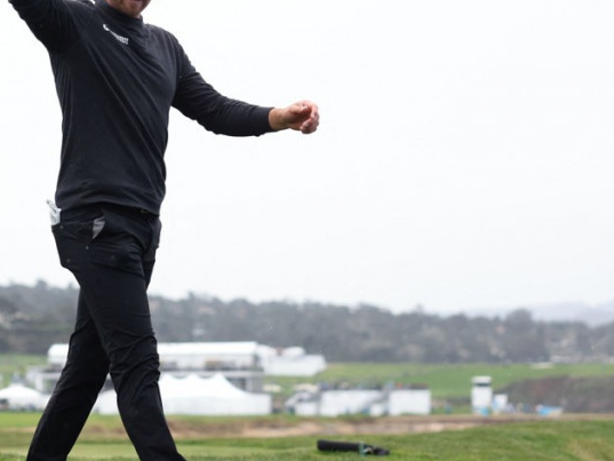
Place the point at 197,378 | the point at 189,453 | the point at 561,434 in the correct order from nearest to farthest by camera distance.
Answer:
1. the point at 189,453
2. the point at 561,434
3. the point at 197,378

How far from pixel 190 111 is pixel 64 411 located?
1776 millimetres

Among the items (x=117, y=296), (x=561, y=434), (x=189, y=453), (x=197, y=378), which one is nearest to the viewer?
(x=117, y=296)

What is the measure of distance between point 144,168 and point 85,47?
2.17ft

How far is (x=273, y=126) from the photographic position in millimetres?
6164

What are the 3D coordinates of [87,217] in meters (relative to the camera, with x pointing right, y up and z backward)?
(-1.06, 0.06, -5.54)

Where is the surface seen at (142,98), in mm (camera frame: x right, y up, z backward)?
(-824, 659, -5742)

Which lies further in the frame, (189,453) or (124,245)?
(189,453)

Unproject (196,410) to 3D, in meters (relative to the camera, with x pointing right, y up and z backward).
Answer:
(-6.09, -9.84, -63.43)

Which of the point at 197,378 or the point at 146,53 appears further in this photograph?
the point at 197,378

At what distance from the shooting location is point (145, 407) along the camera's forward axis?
5528 mm

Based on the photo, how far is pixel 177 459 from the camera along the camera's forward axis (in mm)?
5545

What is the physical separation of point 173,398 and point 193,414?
9.85 feet

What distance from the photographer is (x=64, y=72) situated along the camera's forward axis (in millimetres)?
5620

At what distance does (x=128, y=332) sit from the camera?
5562 mm

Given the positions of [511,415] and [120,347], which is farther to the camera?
[511,415]

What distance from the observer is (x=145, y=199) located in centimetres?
567

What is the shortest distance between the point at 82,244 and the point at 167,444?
1.04m

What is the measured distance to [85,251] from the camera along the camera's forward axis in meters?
5.52

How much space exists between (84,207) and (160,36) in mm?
1118

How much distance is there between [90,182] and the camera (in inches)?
218

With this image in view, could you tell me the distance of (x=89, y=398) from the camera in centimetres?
603

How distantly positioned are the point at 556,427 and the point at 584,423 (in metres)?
1.80
